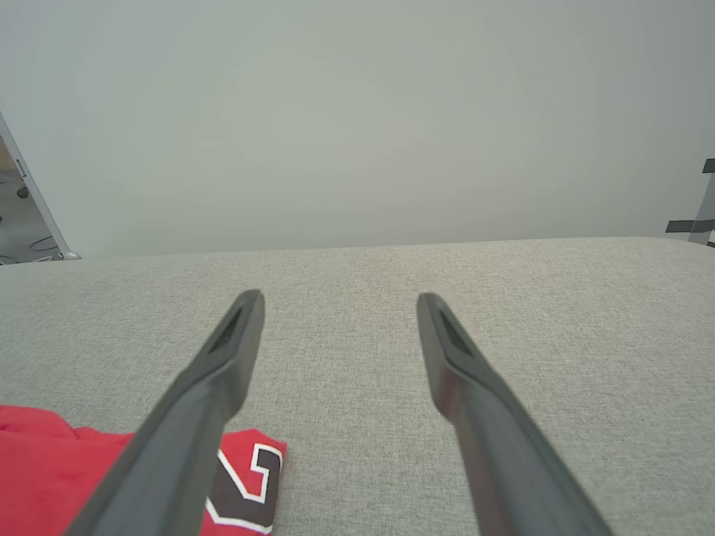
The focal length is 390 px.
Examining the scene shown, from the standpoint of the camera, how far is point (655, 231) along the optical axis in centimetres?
61.4

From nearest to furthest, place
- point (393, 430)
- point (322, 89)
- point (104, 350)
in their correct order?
point (393, 430), point (104, 350), point (322, 89)

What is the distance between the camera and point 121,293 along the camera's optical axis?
39.0cm

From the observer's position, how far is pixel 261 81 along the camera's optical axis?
568 mm

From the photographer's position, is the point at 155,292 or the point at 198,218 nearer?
the point at 155,292

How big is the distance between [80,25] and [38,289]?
1.428 feet

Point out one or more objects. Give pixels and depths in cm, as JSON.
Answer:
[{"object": "garment", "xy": [5, 472], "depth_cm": 18.0}]

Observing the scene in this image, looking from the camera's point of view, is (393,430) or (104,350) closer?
(393,430)

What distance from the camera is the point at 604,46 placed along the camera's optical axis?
1.620 feet

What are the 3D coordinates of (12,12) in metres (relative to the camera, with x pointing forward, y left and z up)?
(0.557, 0.564, 0.421)

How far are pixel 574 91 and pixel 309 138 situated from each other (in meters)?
0.373

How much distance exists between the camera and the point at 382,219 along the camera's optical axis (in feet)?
2.160

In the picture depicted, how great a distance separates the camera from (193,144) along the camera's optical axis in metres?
0.637

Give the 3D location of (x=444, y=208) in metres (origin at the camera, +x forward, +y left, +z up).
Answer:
(0.633, -0.138, 0.096)

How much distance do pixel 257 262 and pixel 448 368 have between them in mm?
379

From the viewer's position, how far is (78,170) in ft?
2.309

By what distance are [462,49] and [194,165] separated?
0.463 m

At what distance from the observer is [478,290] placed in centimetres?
35.4
